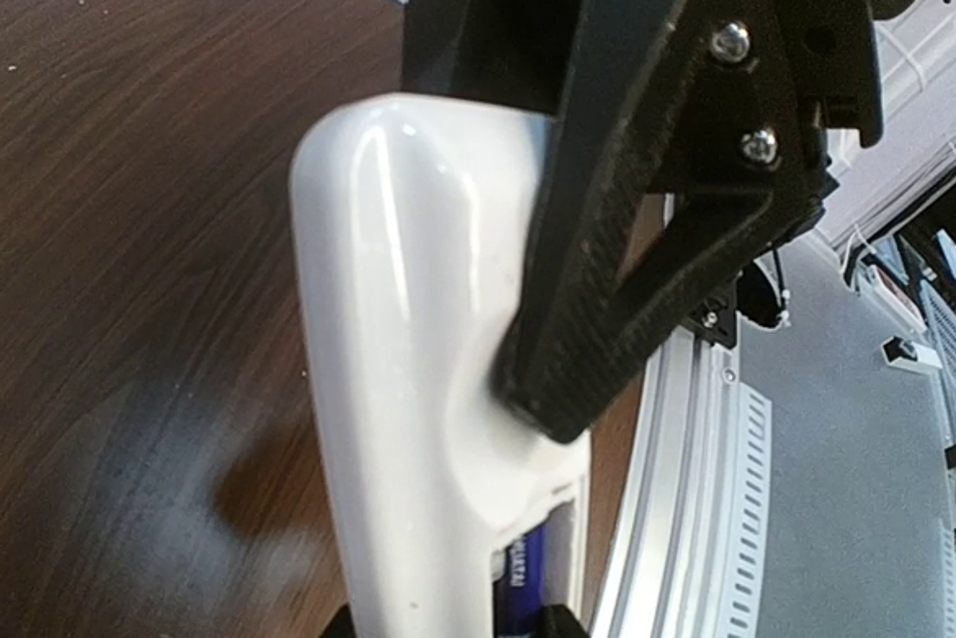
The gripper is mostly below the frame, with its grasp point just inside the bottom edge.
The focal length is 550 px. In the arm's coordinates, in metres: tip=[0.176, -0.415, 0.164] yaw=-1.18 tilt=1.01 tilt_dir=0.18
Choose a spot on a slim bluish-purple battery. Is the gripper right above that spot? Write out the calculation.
Slim bluish-purple battery: at (518, 620)
Spot straight below the gripper: (453, 630)
Error right in the image: about 0.005 m
Error up in the image: about 0.001 m
Image right, in the arm's axes = (cos(yaw), sin(yaw)) = (cos(-1.18), sin(-1.18)) = (0.381, -0.925)
Image up, in the arm's axes = (-sin(yaw), cos(yaw)) = (0.925, 0.381)
Move = error right * image right + error up * image up = 0.005 * (0.381, -0.925) + 0.001 * (0.925, 0.381) = (0.003, -0.004) m
Goal = tip + move = (0.176, -0.415) + (0.003, -0.004) = (0.179, -0.419) m
Distance to move = sqrt(0.003^2 + (-0.004)^2) = 0.005 m
Lined up (within 0.02 m)? 0.005 < 0.02, so yes
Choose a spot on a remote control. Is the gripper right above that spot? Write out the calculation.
Remote control: at (401, 411)
Spot straight below the gripper: (453, 630)
Error right in the image: about -0.022 m
Error up in the image: about 0.022 m
Image right, in the arm's axes = (cos(yaw), sin(yaw)) = (cos(-1.18), sin(-1.18)) = (0.381, -0.925)
Image up, in the arm's axes = (-sin(yaw), cos(yaw)) = (0.925, 0.381)
Move = error right * image right + error up * image up = -0.022 * (0.381, -0.925) + 0.022 * (0.925, 0.381) = (0.012, 0.029) m
Goal = tip + move = (0.176, -0.415) + (0.012, 0.029) = (0.188, -0.386) m
Distance to move = sqrt(0.012^2 + 0.029^2) = 0.031 m
Lined up (within 0.02 m)? 0.031 >= 0.02, so no
